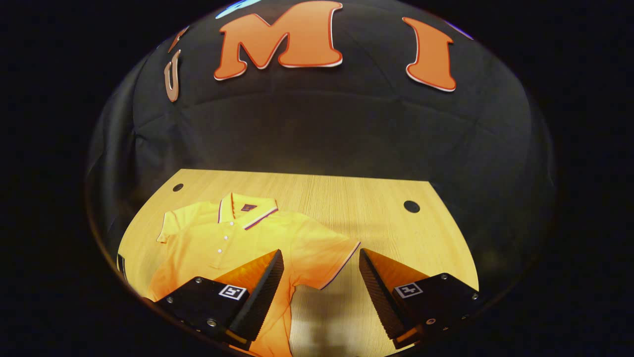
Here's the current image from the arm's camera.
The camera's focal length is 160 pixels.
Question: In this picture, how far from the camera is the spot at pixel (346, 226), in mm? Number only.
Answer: 347

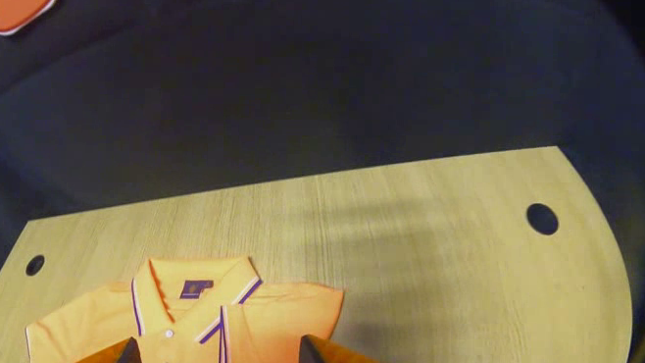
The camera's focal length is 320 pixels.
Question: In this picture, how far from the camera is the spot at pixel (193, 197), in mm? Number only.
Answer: 472

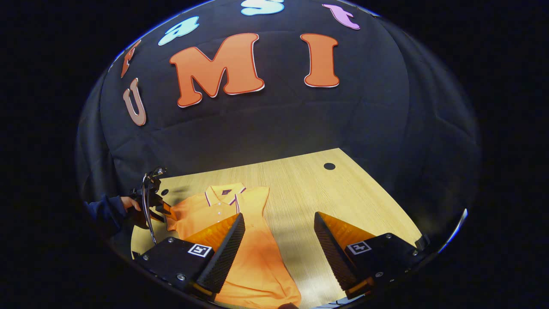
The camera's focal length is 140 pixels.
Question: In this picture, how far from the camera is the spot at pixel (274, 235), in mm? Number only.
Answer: 323

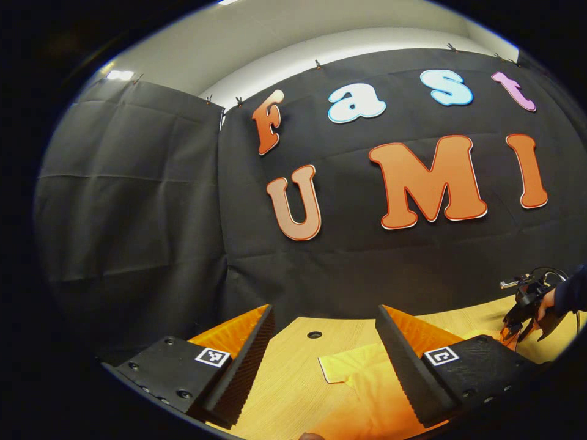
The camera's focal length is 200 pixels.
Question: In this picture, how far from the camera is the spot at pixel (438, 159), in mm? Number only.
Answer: 478

